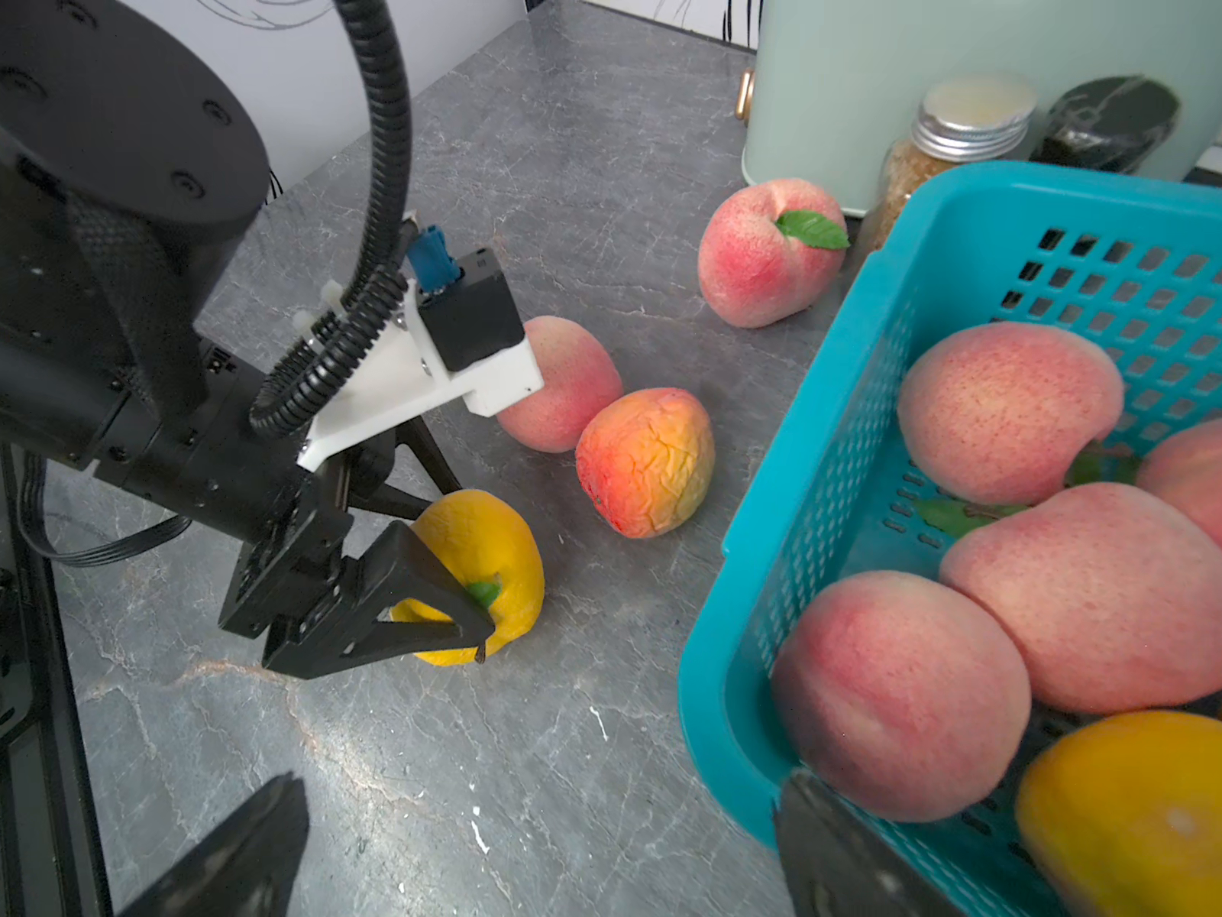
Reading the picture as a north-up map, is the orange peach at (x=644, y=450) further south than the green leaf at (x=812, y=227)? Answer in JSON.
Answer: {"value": "yes"}
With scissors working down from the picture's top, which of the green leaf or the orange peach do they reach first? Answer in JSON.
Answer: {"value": "the green leaf"}
